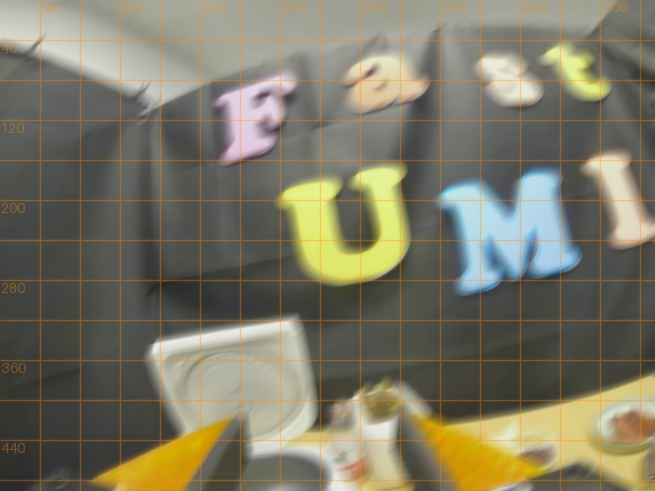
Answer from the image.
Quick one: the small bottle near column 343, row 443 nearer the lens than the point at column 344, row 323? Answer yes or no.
yes

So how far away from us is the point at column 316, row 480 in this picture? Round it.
0.44 m

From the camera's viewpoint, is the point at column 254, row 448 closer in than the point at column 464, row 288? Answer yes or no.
yes

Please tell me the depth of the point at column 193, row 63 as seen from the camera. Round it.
2.33 m

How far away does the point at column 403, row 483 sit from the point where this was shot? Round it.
0.49 m

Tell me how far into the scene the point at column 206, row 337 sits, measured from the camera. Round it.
0.47 m

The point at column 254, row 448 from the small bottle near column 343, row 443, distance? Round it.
0.17 m

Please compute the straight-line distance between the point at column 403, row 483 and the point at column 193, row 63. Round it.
3.27 m

